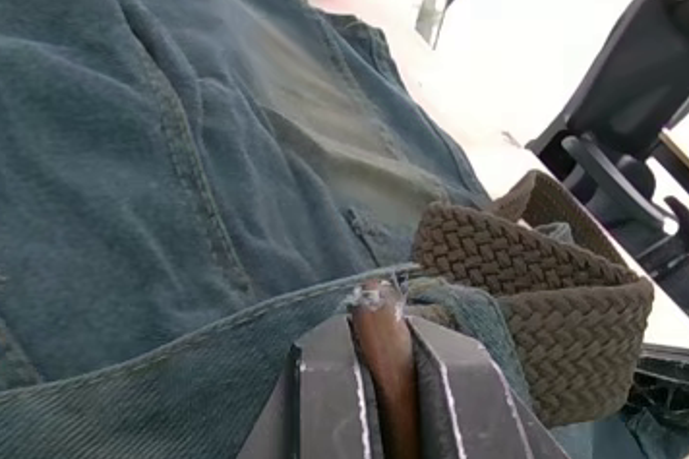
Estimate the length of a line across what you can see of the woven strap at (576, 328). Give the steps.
True span ≈ 6.9 cm
Edges: (485, 212), (626, 392)
Span in pixels = √((626 - 485)² + (392 - 212)²) = 229 px
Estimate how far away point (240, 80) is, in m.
0.333
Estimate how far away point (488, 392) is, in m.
0.075
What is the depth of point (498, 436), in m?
0.070
